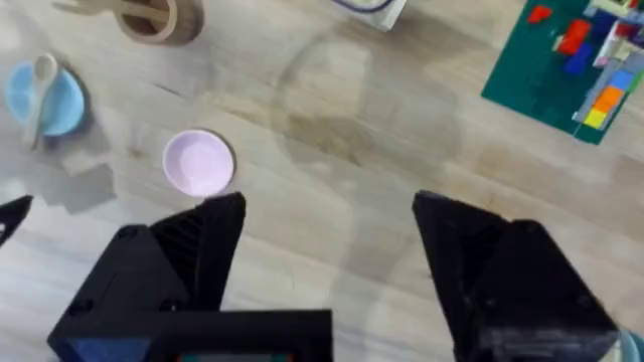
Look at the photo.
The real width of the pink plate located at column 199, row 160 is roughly 8 centimeters.
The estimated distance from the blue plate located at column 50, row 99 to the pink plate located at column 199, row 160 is 17 centimeters.
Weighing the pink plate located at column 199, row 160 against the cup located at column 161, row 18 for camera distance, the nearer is the cup.
